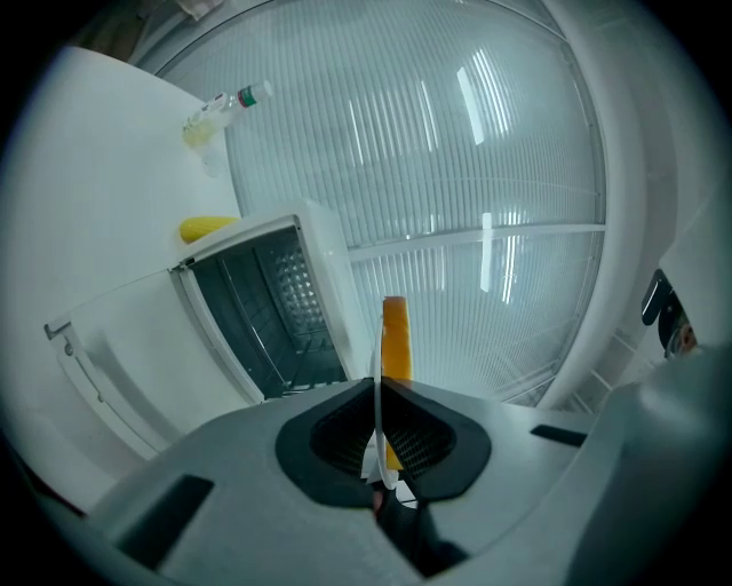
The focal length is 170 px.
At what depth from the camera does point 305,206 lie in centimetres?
18.1

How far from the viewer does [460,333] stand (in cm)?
62.9

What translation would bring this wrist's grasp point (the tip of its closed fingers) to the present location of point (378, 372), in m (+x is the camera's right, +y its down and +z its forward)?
(-0.003, -0.005, -0.009)

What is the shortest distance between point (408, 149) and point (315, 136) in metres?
0.251

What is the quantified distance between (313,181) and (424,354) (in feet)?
2.330

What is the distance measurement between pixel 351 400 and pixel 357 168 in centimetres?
49.4

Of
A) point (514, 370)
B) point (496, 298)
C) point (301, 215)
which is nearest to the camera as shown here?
point (301, 215)

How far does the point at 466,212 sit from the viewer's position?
44.5 cm

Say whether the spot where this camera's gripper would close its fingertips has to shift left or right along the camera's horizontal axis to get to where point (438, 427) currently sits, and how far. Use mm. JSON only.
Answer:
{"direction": "right", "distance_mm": 20}

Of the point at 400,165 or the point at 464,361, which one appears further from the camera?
the point at 464,361

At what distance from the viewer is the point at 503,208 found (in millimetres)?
439

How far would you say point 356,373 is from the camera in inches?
11.12

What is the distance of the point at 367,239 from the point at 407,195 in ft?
0.540

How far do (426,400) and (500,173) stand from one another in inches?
25.76

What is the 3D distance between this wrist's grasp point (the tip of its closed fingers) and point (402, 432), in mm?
40

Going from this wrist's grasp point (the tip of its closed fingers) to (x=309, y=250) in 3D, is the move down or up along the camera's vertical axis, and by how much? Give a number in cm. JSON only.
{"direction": "up", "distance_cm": 10.6}

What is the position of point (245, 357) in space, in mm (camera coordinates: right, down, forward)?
(-279, 144, 325)

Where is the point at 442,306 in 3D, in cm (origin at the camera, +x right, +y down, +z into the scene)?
(25.0, 4.4, 57.3)

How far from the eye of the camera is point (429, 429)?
6.1 centimetres

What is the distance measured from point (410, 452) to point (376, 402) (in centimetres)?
3.5

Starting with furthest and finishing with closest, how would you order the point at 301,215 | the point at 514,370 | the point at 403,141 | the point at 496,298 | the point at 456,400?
the point at 514,370, the point at 496,298, the point at 403,141, the point at 301,215, the point at 456,400

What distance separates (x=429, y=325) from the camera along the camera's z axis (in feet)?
1.983

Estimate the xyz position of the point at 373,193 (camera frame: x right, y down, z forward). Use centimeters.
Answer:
(0.9, -26.5, 42.1)

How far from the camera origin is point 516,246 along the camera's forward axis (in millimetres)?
494

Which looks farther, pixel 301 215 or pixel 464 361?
pixel 464 361

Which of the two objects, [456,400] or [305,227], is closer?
[456,400]

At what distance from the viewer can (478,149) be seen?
36.8cm
